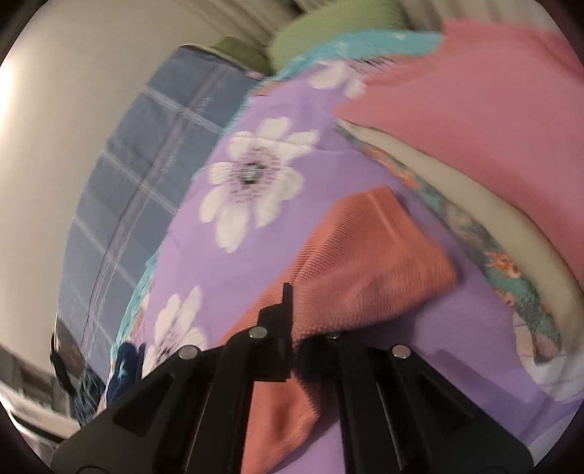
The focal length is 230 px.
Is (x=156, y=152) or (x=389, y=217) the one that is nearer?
(x=389, y=217)

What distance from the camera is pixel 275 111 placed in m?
0.389

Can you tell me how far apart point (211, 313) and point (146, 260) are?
1.972ft

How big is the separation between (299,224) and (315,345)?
0.150 m

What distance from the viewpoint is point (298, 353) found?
0.075 m

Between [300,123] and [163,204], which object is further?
[163,204]

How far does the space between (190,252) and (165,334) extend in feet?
0.502

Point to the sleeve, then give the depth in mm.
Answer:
[365,263], 111 mm

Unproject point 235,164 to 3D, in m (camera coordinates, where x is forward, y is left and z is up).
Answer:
(0.392, 0.105, 0.122)

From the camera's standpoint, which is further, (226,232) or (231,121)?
(231,121)

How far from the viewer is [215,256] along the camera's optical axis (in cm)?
32.8

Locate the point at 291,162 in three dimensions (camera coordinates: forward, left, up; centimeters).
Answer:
(30.6, 0.1, 9.7)

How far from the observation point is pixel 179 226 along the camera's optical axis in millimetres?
426

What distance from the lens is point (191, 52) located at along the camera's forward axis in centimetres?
64.6

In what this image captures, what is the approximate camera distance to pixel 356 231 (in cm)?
12.5

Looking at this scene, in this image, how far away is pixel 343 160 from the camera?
0.771 feet

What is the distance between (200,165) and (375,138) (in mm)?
665

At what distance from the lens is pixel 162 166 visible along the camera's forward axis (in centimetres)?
68.5
